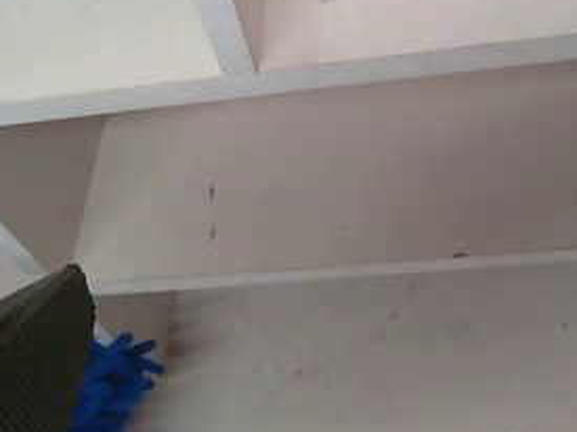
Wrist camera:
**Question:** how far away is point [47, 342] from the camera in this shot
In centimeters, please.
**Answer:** Depth: 13.1 centimeters.

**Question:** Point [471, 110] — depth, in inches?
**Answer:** It's about 15.5 inches away.

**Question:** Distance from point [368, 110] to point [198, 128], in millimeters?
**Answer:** I'd say 89 millimeters.

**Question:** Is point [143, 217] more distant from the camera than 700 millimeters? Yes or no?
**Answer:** No

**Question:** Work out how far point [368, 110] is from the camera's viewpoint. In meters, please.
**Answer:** Around 0.409 meters.

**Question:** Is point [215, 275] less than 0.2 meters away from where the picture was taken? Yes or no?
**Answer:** No

